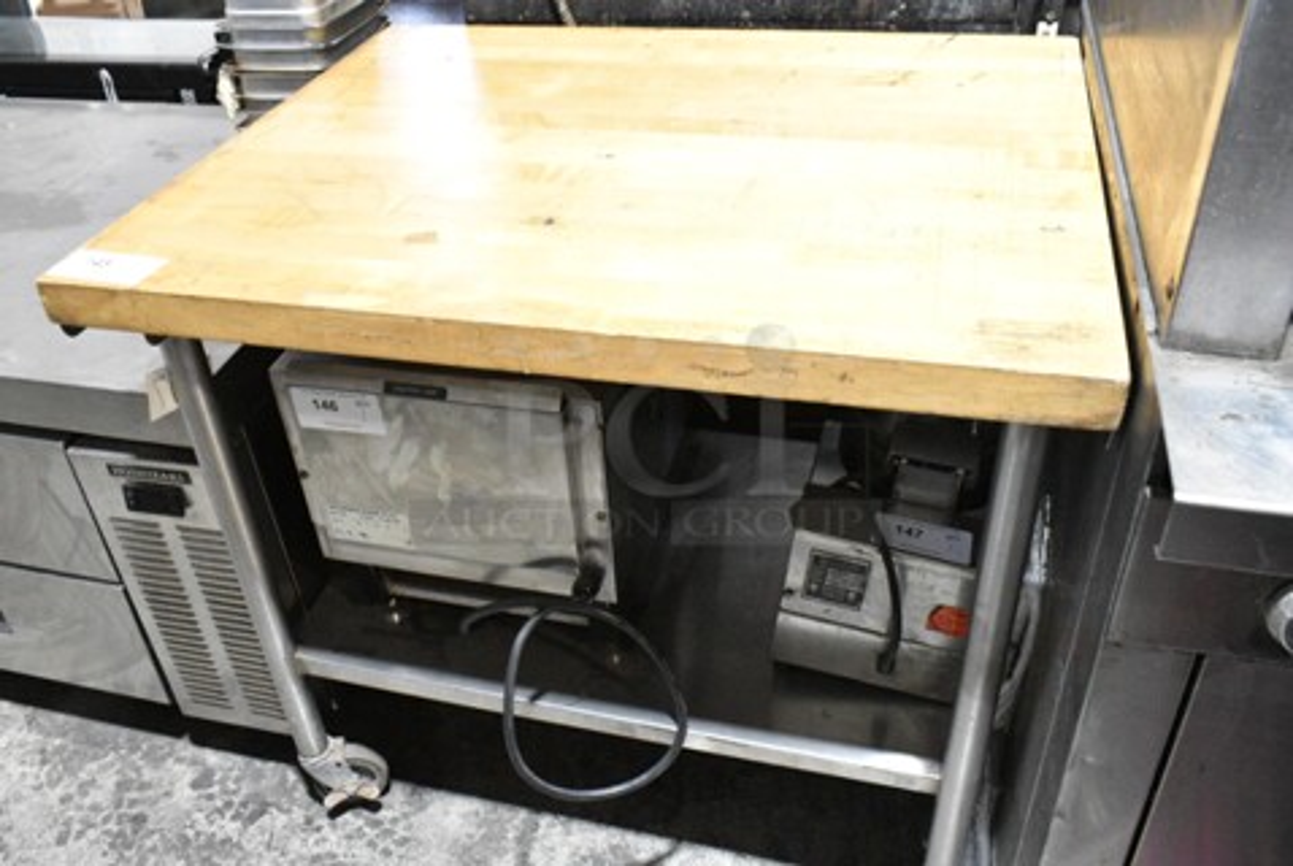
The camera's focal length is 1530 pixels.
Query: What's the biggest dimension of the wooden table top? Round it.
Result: 1.3 m
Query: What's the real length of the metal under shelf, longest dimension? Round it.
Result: 1.0 m
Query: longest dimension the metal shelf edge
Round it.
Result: 0.9 m
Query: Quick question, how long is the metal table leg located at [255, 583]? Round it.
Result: 0.7 m
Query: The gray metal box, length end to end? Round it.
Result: 0.5 m
